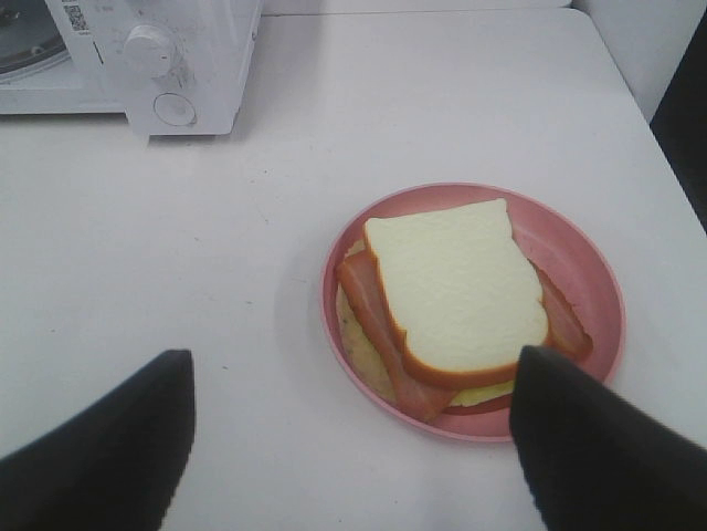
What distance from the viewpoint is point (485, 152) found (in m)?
0.525

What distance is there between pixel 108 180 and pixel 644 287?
46.4 centimetres

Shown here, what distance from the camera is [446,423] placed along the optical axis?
35.2cm

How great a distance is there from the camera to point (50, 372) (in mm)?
389

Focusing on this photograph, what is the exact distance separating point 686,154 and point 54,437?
68.4 cm

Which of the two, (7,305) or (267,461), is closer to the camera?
(267,461)

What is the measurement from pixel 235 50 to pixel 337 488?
15.72 inches

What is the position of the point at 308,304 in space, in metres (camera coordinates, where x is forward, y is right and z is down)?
(0.418, -0.033, 0.046)

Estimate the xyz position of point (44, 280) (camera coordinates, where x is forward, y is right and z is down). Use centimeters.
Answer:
(44.0, -24.3, 2.9)

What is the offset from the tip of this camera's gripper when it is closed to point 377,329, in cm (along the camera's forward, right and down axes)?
(25.0, 1.6, 2.6)

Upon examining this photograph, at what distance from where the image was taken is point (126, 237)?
46.6 cm

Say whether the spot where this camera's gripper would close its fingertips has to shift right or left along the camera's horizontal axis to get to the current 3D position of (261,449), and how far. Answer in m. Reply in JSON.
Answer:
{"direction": "left", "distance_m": 0.058}

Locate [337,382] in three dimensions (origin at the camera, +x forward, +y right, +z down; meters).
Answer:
(0.378, -0.010, 0.095)

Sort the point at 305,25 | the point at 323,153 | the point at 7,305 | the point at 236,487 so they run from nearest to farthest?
the point at 236,487 < the point at 7,305 < the point at 323,153 < the point at 305,25

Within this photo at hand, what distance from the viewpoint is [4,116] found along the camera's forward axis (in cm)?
57.2

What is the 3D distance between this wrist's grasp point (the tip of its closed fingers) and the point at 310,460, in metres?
0.250

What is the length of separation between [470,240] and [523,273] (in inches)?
1.68

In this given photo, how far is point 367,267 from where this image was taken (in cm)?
39.7

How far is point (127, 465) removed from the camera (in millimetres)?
87

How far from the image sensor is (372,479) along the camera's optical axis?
0.339 m

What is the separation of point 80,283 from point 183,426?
0.372 metres

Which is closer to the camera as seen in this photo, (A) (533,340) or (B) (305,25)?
(A) (533,340)

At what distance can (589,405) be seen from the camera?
9.1cm

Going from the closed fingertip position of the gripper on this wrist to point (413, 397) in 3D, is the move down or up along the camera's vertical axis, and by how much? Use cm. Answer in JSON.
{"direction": "down", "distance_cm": 6.5}

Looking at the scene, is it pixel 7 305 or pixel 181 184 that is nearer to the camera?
pixel 7 305

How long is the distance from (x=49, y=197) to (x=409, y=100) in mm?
358

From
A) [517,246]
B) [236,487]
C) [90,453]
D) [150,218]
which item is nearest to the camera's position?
[90,453]
